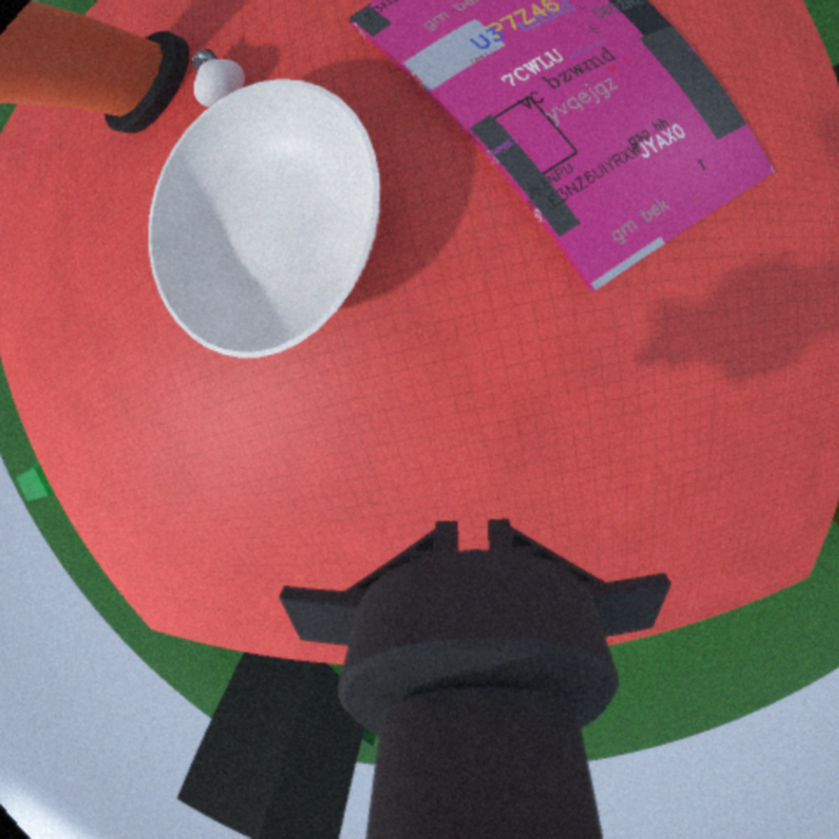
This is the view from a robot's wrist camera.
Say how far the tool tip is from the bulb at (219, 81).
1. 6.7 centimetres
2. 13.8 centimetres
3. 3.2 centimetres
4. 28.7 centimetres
4
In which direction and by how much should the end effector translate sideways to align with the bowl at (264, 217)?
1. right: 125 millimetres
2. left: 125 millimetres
2
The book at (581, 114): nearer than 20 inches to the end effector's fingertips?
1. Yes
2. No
1
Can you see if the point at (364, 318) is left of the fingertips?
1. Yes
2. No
1
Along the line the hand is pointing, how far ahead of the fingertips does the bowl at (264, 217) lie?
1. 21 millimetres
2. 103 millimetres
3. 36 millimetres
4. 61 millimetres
2
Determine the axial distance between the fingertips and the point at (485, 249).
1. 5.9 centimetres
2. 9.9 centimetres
2
